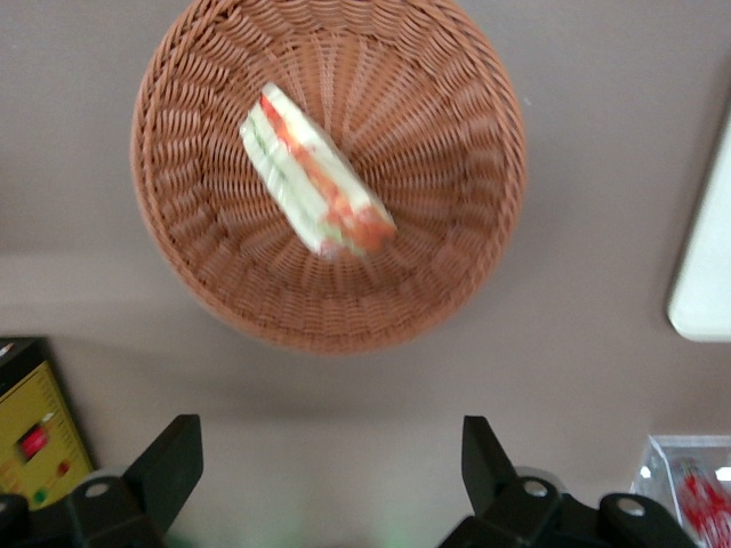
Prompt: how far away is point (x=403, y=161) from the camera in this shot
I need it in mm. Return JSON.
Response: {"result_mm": 363}

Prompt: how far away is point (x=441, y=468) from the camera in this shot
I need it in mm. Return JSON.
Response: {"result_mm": 519}

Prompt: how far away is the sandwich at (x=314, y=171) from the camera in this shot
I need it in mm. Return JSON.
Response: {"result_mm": 278}

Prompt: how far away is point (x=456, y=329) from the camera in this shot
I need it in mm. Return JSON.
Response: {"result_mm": 439}

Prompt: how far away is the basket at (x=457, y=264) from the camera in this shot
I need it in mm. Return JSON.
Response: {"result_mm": 369}

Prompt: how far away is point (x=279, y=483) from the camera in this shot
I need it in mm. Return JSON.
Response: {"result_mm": 536}

